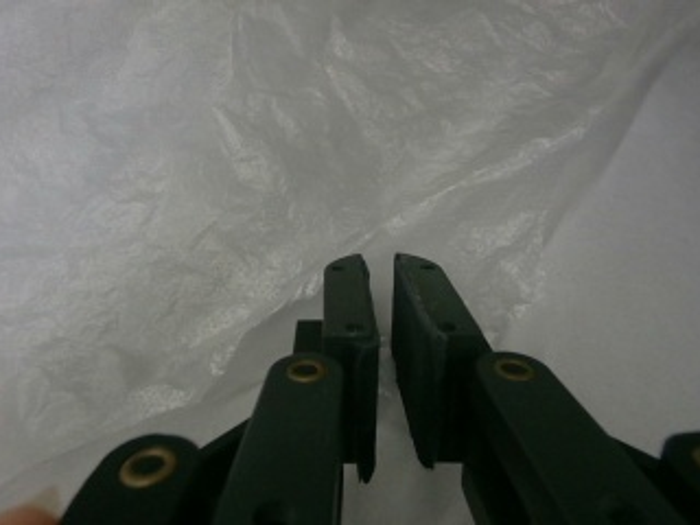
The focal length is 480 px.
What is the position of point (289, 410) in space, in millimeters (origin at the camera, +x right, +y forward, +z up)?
(-8, 60, -19)

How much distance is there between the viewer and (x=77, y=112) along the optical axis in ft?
0.484

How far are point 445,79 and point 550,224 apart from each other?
56 millimetres

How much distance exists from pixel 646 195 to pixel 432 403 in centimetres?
9.6

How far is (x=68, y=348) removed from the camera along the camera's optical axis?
11.5cm

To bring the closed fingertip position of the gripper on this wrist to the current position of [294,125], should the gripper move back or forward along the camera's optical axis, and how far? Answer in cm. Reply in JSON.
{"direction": "forward", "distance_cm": 2.9}

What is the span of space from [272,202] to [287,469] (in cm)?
9.1

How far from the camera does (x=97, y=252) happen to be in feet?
0.417

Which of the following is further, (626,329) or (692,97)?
(692,97)

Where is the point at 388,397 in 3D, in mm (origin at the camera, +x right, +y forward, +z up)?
(8, 96, -27)

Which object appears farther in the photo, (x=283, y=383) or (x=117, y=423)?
(x=117, y=423)

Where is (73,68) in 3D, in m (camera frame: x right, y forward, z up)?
(-0.092, 0.155, 0.065)

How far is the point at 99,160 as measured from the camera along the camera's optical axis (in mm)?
140

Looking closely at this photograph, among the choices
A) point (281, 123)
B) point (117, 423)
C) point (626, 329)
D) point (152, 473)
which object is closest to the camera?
point (152, 473)

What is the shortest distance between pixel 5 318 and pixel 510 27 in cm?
17.4

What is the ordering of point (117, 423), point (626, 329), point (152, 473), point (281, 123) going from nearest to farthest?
point (152, 473) < point (117, 423) < point (626, 329) < point (281, 123)

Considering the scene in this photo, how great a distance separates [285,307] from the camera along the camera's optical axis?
0.103m

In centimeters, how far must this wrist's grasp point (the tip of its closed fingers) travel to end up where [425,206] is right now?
3.1

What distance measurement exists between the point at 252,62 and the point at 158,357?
10.3 centimetres

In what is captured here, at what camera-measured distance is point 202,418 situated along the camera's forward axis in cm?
9.3

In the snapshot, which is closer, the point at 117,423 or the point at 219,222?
the point at 117,423

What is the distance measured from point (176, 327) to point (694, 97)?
16.2 cm

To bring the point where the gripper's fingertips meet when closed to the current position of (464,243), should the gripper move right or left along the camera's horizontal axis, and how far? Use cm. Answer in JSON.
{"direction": "right", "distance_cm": 2.2}

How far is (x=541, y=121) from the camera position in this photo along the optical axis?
0.140m

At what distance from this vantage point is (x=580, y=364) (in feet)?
0.368

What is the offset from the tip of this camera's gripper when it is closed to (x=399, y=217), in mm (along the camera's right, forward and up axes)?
(5, 6, 19)

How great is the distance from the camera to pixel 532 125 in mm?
140
